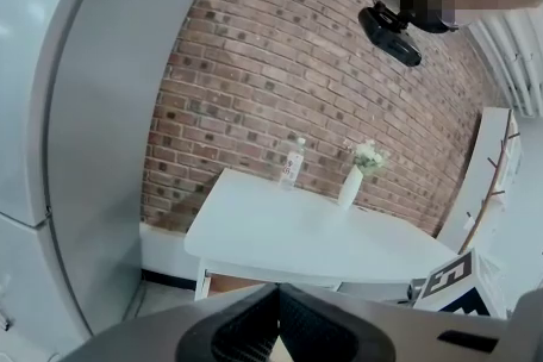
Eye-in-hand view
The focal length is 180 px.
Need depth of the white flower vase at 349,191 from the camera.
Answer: The camera is 77.0 cm from the white flower vase at 349,191.
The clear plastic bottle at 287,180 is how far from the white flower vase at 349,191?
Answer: ~28.9 cm
